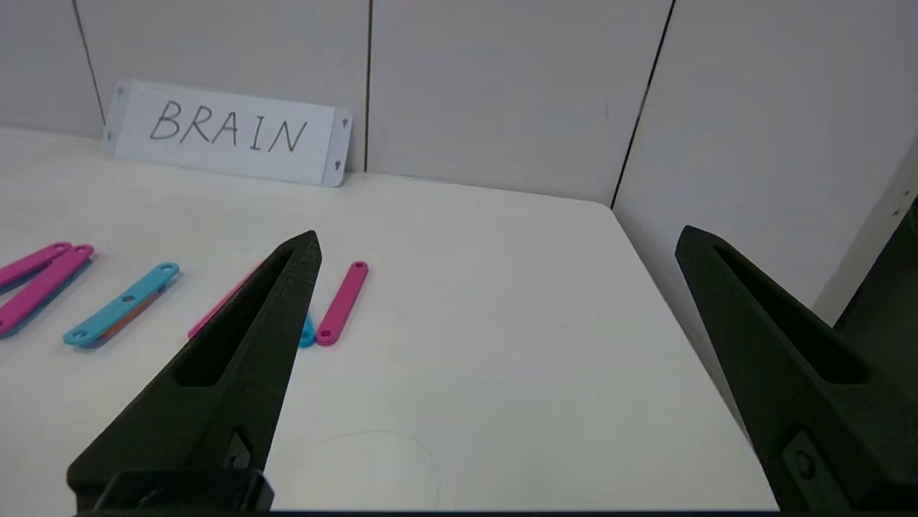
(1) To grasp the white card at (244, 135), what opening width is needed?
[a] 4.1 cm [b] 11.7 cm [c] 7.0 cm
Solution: [b] 11.7 cm
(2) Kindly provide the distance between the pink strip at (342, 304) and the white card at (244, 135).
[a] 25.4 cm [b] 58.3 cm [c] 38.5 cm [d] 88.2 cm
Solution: [c] 38.5 cm
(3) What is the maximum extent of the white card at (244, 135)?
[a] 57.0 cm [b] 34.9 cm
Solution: [b] 34.9 cm
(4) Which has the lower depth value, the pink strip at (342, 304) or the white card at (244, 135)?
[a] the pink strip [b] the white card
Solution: [a] the pink strip
